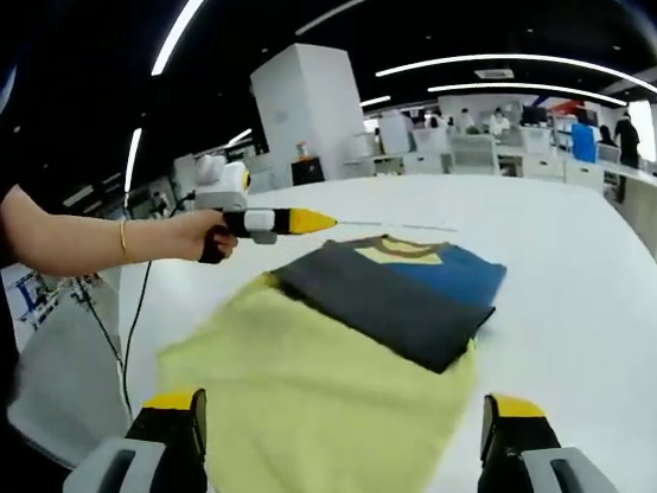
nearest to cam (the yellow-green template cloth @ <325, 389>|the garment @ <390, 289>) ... the yellow-green template cloth
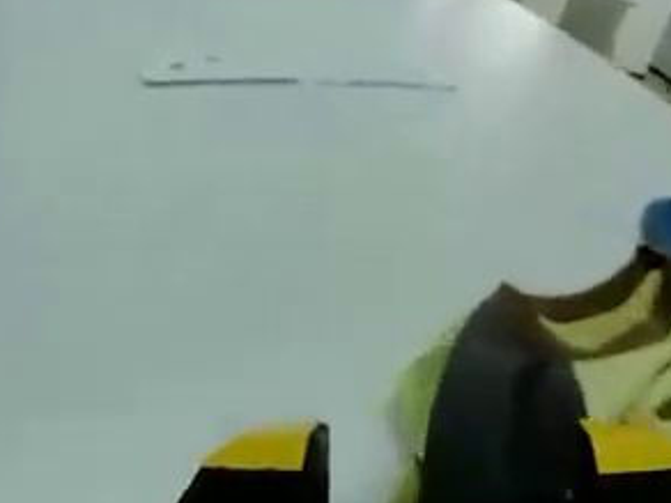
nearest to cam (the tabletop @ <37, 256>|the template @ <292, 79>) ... the tabletop
